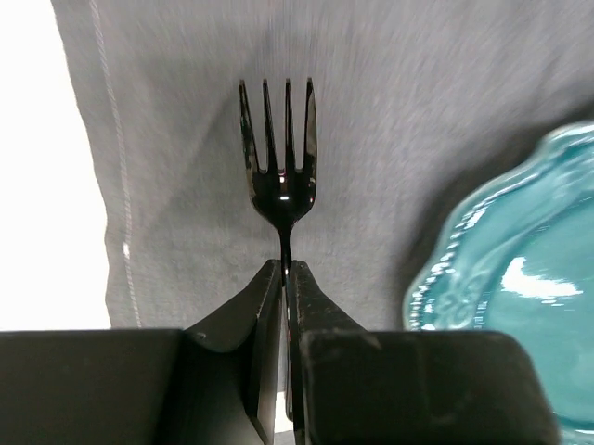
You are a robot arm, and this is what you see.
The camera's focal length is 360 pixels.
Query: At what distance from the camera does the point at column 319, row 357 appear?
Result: approx. 3.2 centimeters
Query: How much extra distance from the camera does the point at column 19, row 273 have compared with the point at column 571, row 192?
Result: approx. 8.1 centimeters
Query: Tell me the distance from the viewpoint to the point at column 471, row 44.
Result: approx. 12.0 centimeters
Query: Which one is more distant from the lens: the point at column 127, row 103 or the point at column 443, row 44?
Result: the point at column 127, row 103
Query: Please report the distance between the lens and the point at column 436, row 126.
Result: approx. 13.2 centimeters
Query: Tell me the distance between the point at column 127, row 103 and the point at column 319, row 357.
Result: approx. 15.2 centimeters
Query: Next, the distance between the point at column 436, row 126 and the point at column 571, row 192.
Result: approx. 5.4 centimeters
